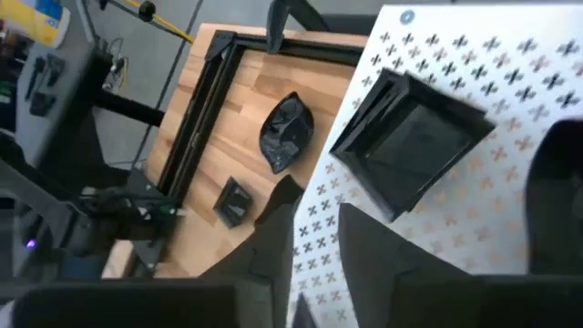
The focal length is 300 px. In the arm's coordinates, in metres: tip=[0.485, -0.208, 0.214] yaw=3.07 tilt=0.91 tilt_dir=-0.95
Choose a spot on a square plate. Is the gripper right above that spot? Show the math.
Square plate: at (414, 138)
Where the gripper would land: (397, 230)
Offset right in the picture ≈ 0.021 m
Offset up in the picture ≈ 0.048 m
Picture right, in the arm's axes = (cos(yaw), sin(yaw)) = (cos(3.07), sin(3.07)) = (-0.997, 0.072)
Picture up, in the arm's axes = (-sin(yaw), cos(yaw)) = (-0.072, -0.997)
Move = offset right × picture right + offset up × picture up = 0.021 × (-0.997, 0.072) + 0.048 × (-0.072, -0.997) = (-0.024, -0.046) m
New position = tip + move = (0.485, -0.208) + (-0.024, -0.046) = (0.461, -0.254) m
Distance to move = √((-0.024)² + (-0.046)²) = 0.052 m
Lined up (within 0.02 m)? 0.052 ≥ 0.02, so no
